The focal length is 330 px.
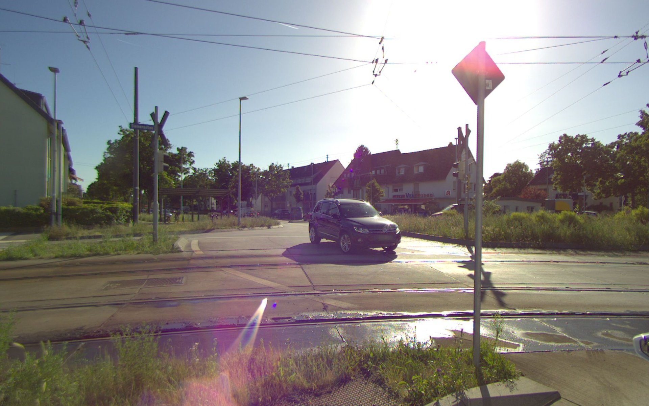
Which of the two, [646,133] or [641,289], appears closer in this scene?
[641,289]

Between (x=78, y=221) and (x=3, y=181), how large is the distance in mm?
6993

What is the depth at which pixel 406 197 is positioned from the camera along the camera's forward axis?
49417 mm

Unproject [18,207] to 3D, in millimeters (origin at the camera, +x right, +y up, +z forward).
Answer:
(-16583, -106, 17911)

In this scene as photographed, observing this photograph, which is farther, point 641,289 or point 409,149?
point 409,149

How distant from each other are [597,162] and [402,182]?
966 inches

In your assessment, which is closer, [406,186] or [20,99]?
[20,99]

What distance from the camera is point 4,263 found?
8.13 metres

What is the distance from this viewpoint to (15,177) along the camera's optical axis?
2188 centimetres

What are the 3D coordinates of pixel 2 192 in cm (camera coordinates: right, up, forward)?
(-2097, 84, 2153)

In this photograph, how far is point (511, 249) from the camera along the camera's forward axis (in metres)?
10.9

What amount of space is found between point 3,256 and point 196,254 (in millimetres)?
4854

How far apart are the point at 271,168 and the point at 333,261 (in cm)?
6040

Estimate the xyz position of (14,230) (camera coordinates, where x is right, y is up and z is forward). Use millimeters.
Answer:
(-16189, -1255, 17242)

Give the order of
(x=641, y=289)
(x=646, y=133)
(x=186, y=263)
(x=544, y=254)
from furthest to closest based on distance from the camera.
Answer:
(x=646, y=133), (x=544, y=254), (x=186, y=263), (x=641, y=289)

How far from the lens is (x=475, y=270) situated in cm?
737

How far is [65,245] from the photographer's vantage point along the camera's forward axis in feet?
34.6

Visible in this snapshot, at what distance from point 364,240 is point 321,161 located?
69104mm

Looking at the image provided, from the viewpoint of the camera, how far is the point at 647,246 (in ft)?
37.8

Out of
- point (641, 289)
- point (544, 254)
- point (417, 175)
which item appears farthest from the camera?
point (417, 175)

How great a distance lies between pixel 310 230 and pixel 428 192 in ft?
121

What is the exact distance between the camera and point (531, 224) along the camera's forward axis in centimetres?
1288

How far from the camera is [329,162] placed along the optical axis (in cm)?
7432
